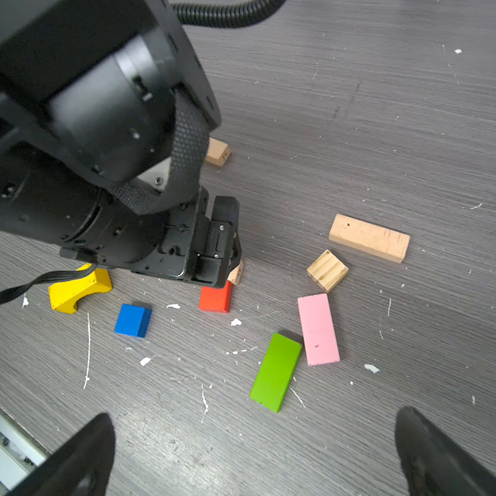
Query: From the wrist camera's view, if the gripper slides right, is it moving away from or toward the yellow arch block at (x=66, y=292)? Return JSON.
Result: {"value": "away from"}
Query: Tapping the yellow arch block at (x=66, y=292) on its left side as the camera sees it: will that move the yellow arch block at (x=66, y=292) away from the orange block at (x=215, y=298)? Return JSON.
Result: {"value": "no"}
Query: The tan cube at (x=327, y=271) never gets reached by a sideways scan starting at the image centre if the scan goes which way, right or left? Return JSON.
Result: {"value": "left"}
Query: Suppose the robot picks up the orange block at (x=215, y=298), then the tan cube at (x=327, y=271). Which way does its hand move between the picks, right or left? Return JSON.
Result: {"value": "right"}
